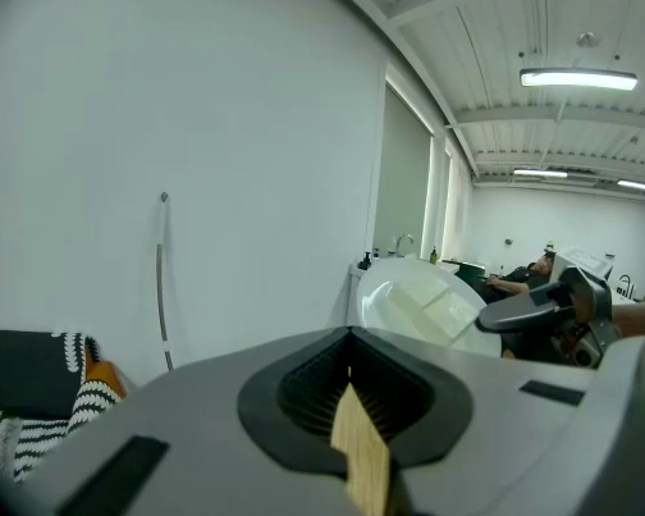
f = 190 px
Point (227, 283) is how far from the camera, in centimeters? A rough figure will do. 72
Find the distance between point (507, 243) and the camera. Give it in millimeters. 2782
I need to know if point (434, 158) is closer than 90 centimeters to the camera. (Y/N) N.
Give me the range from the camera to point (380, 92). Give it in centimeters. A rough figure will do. 89
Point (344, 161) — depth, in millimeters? 896
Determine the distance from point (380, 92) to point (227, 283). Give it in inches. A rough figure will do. 52
